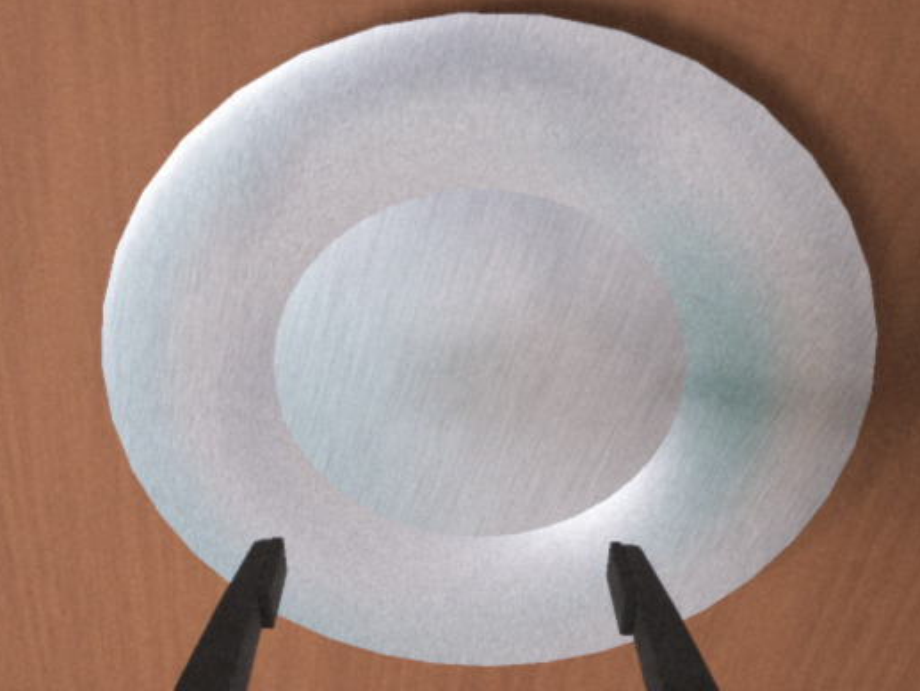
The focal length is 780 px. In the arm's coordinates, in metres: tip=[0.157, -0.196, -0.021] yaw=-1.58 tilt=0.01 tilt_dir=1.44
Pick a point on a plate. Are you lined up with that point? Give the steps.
Plate: pixel (488, 333)
Spot straight below the gripper: (447, 390)
Gap right in the picture ≈ 0.010 m
Gap up in the picture ≈ 0.017 m
Picture right, in the arm's axes = (cos(yaw), sin(yaw)) = (cos(-1.58), sin(-1.58)) = (-0.009, -1.000)
Picture up, in the arm's axes = (-sin(yaw), cos(yaw)) = (1.000, -0.009)
Move = gap right × picture right + gap up × picture up = 0.010 × (-0.009, -1.000) + 0.017 × (1.000, -0.009) = (0.017, -0.010) m
New position = tip + move = (0.157, -0.196) + (0.017, -0.010) = (0.174, -0.206) m
Length of the move = √(0.017² + (-0.010)²) = 0.01972 m
Lined up (within 0.02 m)? 0.01972 < 0.02, so yes
